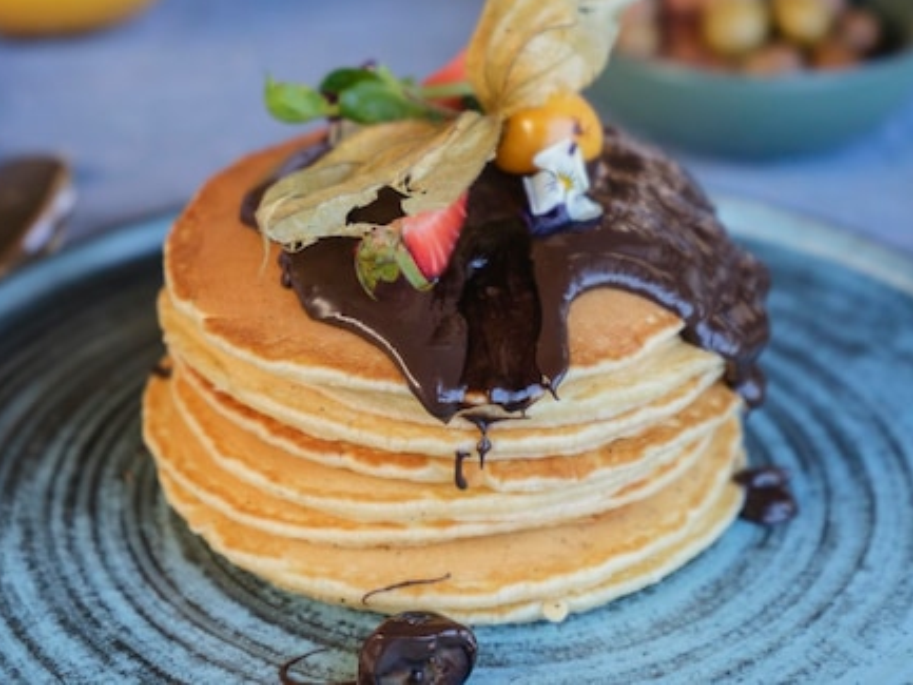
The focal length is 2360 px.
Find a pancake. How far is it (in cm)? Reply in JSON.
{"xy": [410, 473], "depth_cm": 51.2}
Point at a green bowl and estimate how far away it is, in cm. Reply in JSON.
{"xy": [779, 98], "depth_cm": 66.3}
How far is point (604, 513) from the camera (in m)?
0.53
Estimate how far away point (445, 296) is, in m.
0.51
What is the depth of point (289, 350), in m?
0.51
